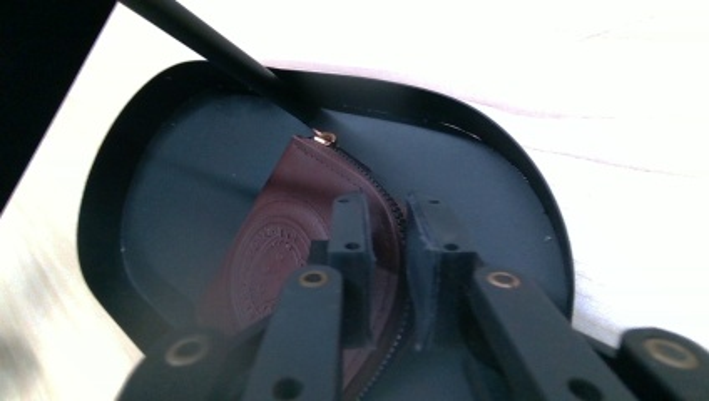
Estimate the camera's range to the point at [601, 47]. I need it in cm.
The estimated depth of the point at [601, 47] from the camera is 13.7 cm.
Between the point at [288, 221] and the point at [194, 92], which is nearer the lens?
Weighing the point at [194, 92] against the point at [288, 221] for camera distance, the nearer is the point at [288, 221].
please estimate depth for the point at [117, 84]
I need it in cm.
Judging by eye, the point at [117, 84] is 34.1 cm from the camera.
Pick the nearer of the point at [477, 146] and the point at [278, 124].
Of the point at [278, 124] and the point at [477, 146], the one nearer the lens is the point at [477, 146].
